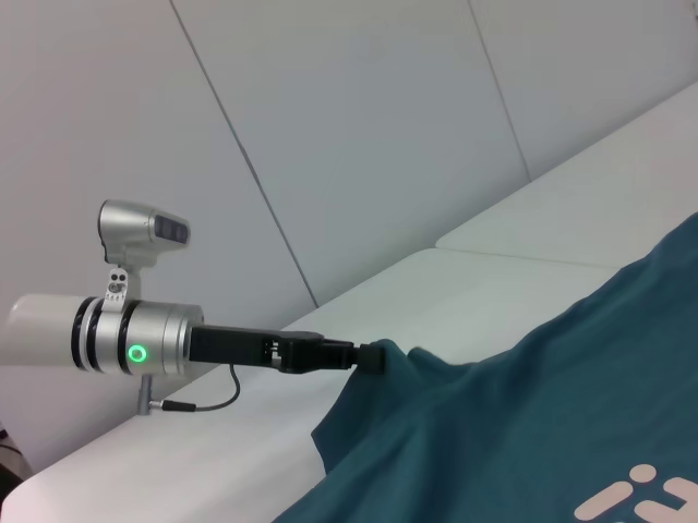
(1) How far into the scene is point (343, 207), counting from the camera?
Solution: About 91.4 centimetres
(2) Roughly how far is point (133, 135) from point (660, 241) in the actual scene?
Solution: About 58.9 centimetres
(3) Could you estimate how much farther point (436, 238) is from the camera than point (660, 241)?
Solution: About 37.1 centimetres
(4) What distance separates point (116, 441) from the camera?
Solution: About 75.3 centimetres
